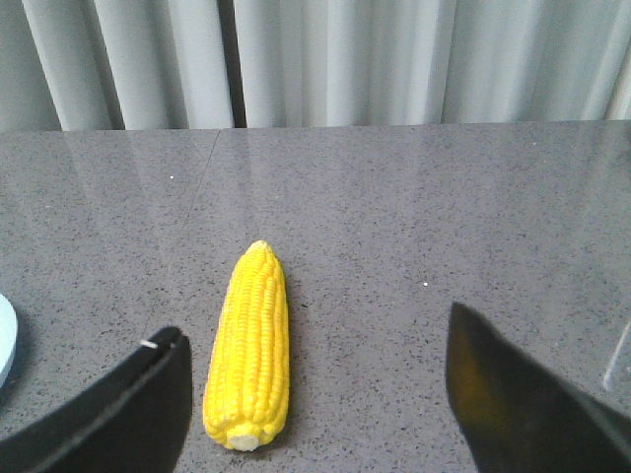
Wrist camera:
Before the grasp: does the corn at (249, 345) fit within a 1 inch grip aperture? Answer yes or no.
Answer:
No
